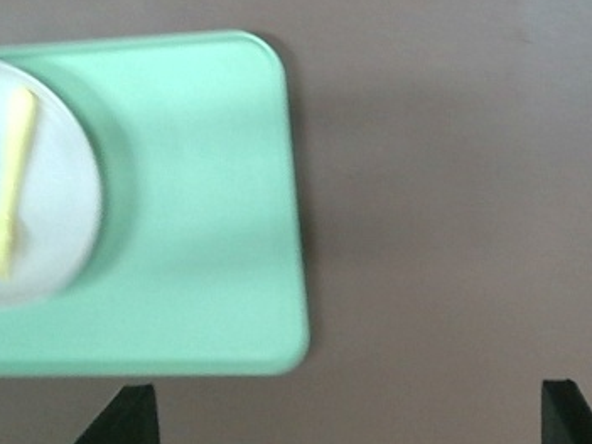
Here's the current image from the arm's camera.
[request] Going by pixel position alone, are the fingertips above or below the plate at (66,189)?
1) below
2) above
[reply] 1) below
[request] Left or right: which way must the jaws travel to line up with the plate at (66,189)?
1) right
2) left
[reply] 2) left
